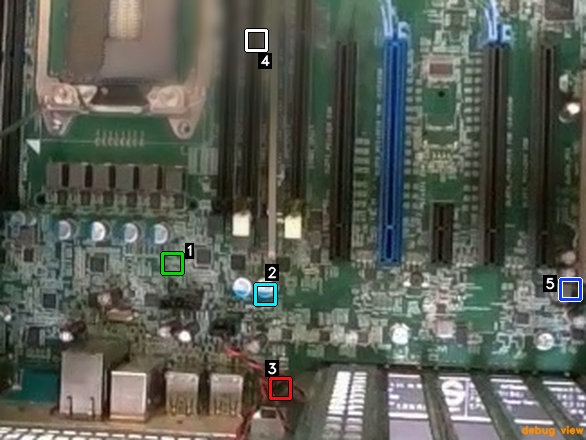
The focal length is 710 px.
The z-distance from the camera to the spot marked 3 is 29.6 centimetres.
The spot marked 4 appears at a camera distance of 29.4 centimetres.
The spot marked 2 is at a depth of 29.2 centimetres.
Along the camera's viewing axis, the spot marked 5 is 28.2 centimetres out.
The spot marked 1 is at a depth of 30.5 centimetres.
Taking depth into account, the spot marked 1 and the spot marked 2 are 4.4 centimetres apart.
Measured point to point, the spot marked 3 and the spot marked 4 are 14.4 centimetres apart.
